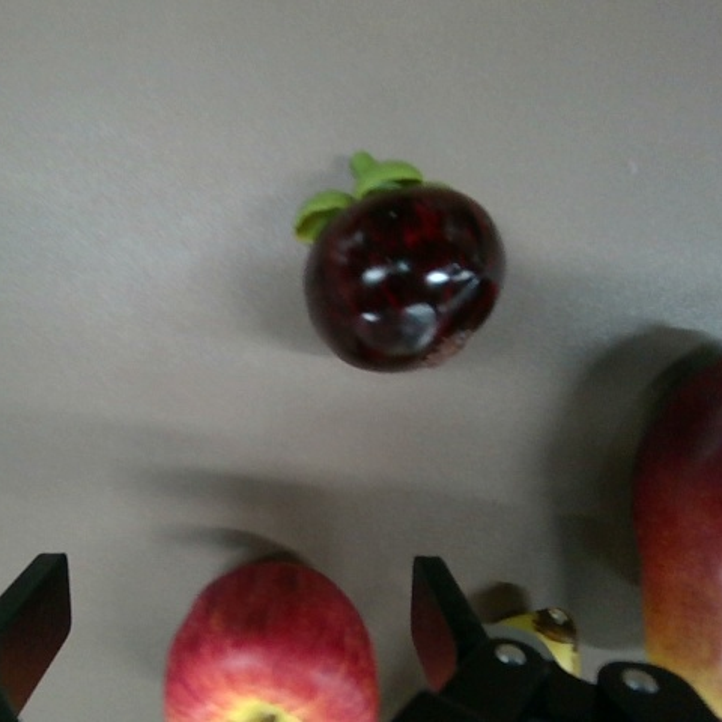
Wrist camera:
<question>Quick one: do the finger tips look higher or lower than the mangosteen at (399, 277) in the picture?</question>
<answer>lower</answer>
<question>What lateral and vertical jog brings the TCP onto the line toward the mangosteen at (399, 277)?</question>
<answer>right 0.045 m, up 0.087 m</answer>
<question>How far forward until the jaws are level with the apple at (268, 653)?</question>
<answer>~0.008 m</answer>
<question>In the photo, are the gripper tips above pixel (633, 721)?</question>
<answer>yes</answer>
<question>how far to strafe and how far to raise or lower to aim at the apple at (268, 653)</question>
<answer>right 0.008 m, down 0.024 m</answer>
